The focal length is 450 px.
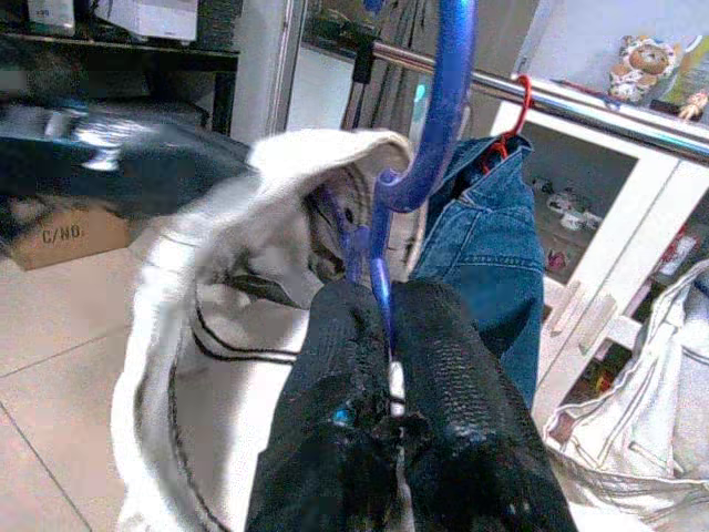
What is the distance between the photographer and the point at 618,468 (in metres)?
0.44

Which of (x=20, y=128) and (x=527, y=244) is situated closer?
(x=20, y=128)

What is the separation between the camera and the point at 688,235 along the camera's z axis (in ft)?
2.75

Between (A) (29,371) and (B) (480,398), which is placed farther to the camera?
(A) (29,371)

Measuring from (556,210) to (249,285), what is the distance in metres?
0.97

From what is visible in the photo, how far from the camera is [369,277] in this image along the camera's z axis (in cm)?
9.6

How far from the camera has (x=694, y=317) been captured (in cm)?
44.4

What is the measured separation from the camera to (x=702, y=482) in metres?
0.39

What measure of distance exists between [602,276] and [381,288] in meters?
0.92

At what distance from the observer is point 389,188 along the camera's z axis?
78 millimetres

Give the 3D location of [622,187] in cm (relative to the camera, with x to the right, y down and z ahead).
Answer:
(50.6, -13.5, 83.6)

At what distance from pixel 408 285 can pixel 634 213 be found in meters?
0.91

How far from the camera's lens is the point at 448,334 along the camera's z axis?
70mm

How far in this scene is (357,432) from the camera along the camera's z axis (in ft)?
0.20

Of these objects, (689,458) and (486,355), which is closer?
(486,355)

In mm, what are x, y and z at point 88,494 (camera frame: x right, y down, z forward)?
(-499, 443, 841)

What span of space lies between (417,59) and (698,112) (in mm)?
778
